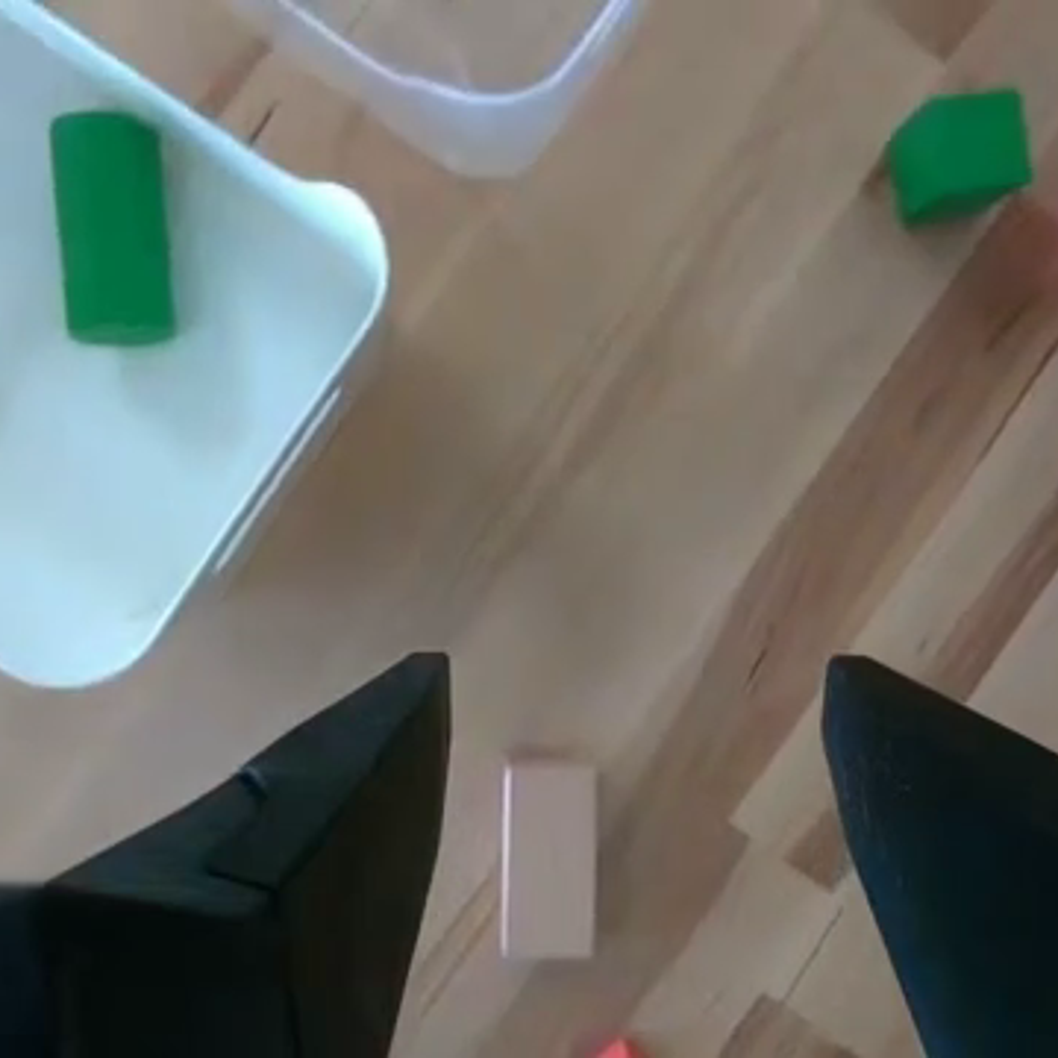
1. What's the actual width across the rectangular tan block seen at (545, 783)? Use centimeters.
The rectangular tan block seen at (545, 783): about 2.9 centimeters.
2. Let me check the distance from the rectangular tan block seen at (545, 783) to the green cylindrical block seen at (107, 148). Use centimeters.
Roughly 22.9 centimeters in a straight line.
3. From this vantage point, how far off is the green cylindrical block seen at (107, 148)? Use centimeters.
The camera is 26.9 centimeters from the green cylindrical block seen at (107, 148).
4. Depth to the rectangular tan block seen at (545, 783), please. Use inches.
Approximately 12.0 inches.
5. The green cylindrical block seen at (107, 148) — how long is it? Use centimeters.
Maybe 6.5 centimeters.
